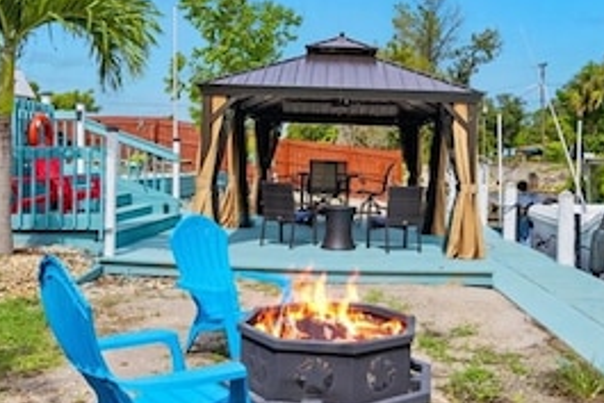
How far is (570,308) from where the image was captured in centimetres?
691

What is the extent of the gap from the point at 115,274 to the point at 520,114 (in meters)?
36.2

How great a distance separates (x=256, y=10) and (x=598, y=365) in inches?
874

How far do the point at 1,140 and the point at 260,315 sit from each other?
519 cm

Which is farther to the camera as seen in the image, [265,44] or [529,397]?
[265,44]

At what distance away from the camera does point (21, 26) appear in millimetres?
8012

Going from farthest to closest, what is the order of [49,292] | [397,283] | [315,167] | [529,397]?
[315,167] → [397,283] → [529,397] → [49,292]

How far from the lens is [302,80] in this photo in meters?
9.56

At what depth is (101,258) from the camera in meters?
8.65

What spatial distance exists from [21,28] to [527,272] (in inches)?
260

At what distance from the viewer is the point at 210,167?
9739 millimetres

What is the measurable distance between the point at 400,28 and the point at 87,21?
3049cm

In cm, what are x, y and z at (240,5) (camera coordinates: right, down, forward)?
(-212, -686, 2533)

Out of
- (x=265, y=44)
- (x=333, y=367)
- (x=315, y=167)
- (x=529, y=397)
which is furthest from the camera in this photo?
(x=265, y=44)

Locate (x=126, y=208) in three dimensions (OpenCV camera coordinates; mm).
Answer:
(-2474, 81, 10509)

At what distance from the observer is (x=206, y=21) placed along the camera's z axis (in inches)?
1004

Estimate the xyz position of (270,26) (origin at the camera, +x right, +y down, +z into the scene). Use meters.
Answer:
(-1.10, -6.21, 25.59)

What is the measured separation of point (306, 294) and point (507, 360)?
164 centimetres

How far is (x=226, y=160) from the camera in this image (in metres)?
11.6

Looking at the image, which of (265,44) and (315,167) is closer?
(315,167)

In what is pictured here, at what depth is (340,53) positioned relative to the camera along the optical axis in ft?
34.7

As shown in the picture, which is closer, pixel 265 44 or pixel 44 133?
pixel 44 133

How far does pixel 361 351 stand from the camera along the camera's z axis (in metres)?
3.60
